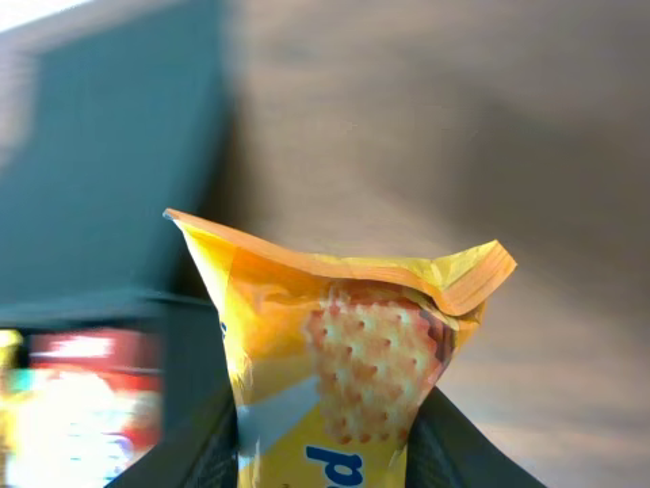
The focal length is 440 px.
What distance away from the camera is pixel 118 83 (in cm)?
32.9

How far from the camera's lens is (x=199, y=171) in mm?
235

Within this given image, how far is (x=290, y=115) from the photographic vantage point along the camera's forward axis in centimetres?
27.8

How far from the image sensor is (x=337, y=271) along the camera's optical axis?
75 mm

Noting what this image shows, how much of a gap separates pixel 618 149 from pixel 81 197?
0.947 feet

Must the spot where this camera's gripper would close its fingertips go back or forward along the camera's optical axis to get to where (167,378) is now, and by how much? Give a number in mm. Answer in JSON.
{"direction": "forward", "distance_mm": 98}

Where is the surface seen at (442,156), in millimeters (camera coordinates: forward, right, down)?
(243, 64, -48)

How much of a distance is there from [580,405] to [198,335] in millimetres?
181

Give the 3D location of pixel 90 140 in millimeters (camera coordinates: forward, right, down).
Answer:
(297, -161, -71)

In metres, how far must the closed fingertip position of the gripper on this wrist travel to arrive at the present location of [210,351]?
0.142

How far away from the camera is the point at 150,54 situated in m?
0.324

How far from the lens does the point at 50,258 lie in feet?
0.734

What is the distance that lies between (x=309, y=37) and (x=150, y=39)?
0.427 feet

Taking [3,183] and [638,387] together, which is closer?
[638,387]

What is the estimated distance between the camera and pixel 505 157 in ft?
0.761

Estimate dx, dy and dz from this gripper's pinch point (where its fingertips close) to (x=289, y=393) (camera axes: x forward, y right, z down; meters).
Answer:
(-0.021, -0.004, -0.009)

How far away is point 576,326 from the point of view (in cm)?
20.7

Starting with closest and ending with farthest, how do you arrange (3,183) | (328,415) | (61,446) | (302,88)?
(328,415)
(61,446)
(302,88)
(3,183)

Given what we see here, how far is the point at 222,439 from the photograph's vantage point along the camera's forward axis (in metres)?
0.074

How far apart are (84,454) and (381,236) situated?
191mm

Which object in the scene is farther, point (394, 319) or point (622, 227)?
point (622, 227)

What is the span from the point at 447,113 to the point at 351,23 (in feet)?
0.297

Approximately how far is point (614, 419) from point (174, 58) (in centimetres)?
34.0

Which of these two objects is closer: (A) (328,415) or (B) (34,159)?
(A) (328,415)

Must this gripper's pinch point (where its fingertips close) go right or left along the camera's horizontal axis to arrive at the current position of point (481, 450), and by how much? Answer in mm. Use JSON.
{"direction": "right", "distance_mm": 25}

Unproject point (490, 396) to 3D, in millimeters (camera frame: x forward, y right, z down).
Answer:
(212, 80, 73)

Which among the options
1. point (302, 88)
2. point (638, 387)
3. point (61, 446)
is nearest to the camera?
point (638, 387)
